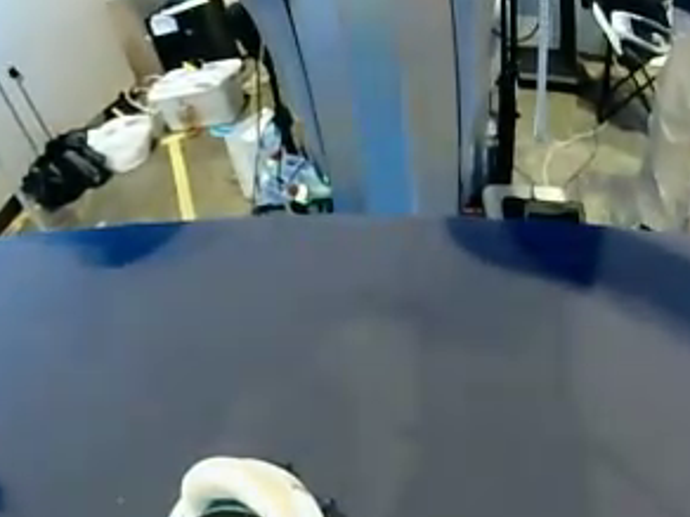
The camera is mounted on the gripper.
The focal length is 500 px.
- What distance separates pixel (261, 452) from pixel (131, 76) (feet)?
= 9.9
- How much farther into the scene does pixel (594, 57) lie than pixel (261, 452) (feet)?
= 6.6
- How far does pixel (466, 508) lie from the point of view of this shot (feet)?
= 0.9
